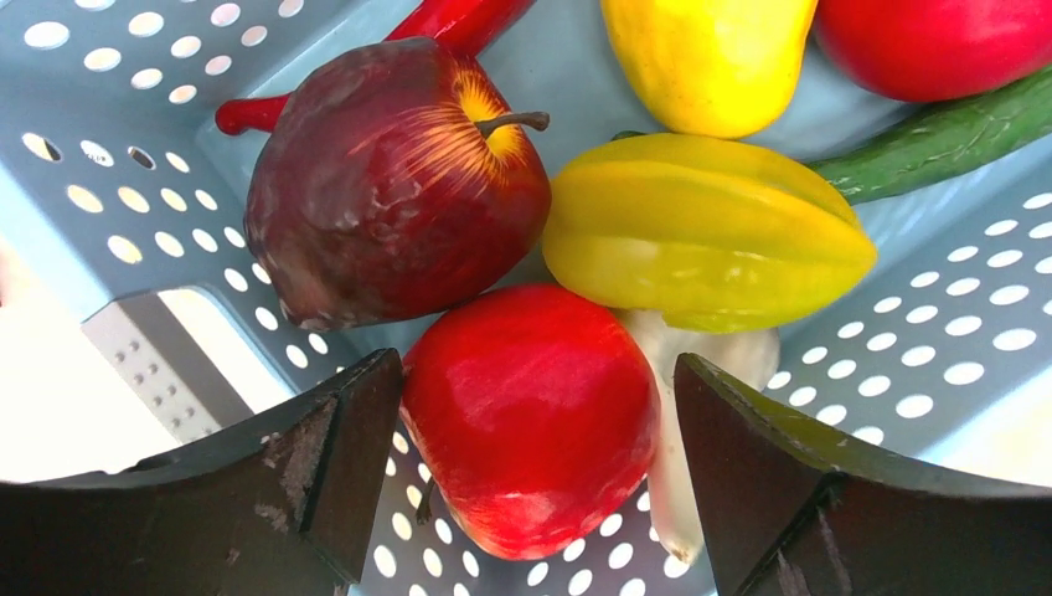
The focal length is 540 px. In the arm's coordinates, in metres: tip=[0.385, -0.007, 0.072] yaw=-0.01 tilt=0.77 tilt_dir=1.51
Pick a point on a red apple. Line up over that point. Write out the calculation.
Red apple: pixel (531, 404)
Going straight down, the gripper lands at: (534, 367)
Error right in the image ≈ -0.002 m
Error up in the image ≈ -0.005 m
Image right, in the arm's axes = (cos(yaw), sin(yaw)) = (cos(-0.01), sin(-0.01)) = (1.000, -0.010)
Image up, in the arm's axes = (-sin(yaw), cos(yaw)) = (0.010, 1.000)
Move = error right × image right + error up × image up = -0.002 × (1.000, -0.010) + (-0.005) × (0.010, 1.000) = (-0.002, -0.005) m
Goal = tip + move = (0.385, -0.007) + (-0.002, -0.005) = (0.383, -0.012) m
Distance to move = √((-0.002)² + (-0.005)²) = 0.005 m
Lined up to begin with (within 0.02 m)? 0.005 < 0.02, so yes
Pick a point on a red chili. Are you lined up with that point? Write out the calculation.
Red chili: pixel (465, 24)
Going straight down, the gripper lands at: (534, 367)
Error right in the image ≈ -0.020 m
Error up in the image ≈ 0.101 m
Image right, in the arm's axes = (cos(yaw), sin(yaw)) = (cos(-0.01), sin(-0.01)) = (1.000, -0.010)
Image up, in the arm's axes = (-sin(yaw), cos(yaw)) = (0.010, 1.000)
Move = error right × image right + error up × image up = -0.020 × (1.000, -0.010) + 0.101 × (0.010, 1.000) = (-0.019, 0.101) m
Goal = tip + move = (0.385, -0.007) + (-0.019, 0.101) = (0.366, 0.094) m
Distance to move = √((-0.019)² + 0.101²) = 0.103 m
Lined up (within 0.02 m)? 0.103 ≥ 0.02, so no
